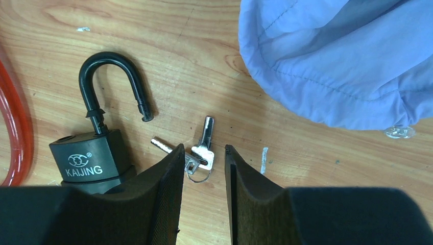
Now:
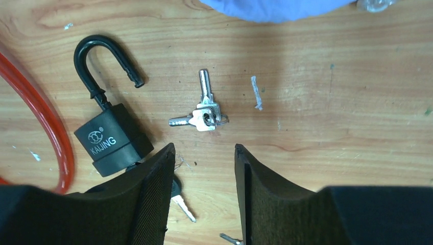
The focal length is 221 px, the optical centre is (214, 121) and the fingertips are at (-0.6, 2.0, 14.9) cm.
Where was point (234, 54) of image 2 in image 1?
[255, 122]
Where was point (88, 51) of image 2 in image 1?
[100, 65]
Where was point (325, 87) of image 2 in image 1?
[325, 176]
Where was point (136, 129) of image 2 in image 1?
[127, 159]
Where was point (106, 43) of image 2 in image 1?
[126, 65]
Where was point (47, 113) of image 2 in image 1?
[17, 108]
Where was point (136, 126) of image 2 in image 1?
[126, 155]
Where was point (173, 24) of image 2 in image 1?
[206, 74]
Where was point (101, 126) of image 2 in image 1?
[90, 152]
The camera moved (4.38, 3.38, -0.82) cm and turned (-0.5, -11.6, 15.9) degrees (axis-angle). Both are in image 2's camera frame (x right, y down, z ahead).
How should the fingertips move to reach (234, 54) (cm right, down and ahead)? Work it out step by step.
Match in image 1: (255, 122)
Lens distortion: small
With the camera's turn undone = (255, 122) rotated by (0.5, 11.6, -15.9) degrees = (302, 102)
Disparity in x = 302 - 234 = 68 px
Pixels from centre = 302 - 214 = 88 px
Depth = (focal length * move right - pixels from centre * move ahead) / disparity = (221 * 4.38 - 88 * (-0.82)) / 68 = (967.98 - (-72.16)) / 68 = 1040.14 / 68 = 15.3 cm
Right of the camera = (x - centre x) * depth / focal length = (234 - 214) * 15.3 / 221 = 1.4 cm
Down from the camera = (y - centre y) * depth / focal length = (54 - 121) * 15.3 / 221 = -4.6 cm
From the fingertips = (right, down, depth) - fingertips = (1.4, -4.6, 15.3) - (-0.6, 2.0, 14.9) = (2.0, -6.6, 0.4) cm
Would the fingertips close on that exact spot? no
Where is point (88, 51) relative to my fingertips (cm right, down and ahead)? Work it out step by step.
Match in image 1: (100, 65)
Lens distortion: small
With the camera's turn undone = (100, 65) rotated by (0.5, 11.6, -15.9) degrees = (141, 93)
Disparity in x = 141 - 88 = 53 px
Pixels from centre = 141 - 214 = -73 px
Depth = (focal length * move right - pixels from centre * move ahead) / disparity = (221 * 4.38 - (-73) * (-0.82)) / 53 = (967.98 - 59.86) / 53 = 908.12 / 53 = 17.1 cm
Right of the camera: about -9.9 cm
Down from the camera: about -5.5 cm
From the fingertips = (right, down, depth) - fingertips = (-9.9, -5.5, 17.1) - (-0.6, 2.0, 14.9) = (-9.3, -7.5, 2.2) cm
Would the fingertips close on that exact spot? no
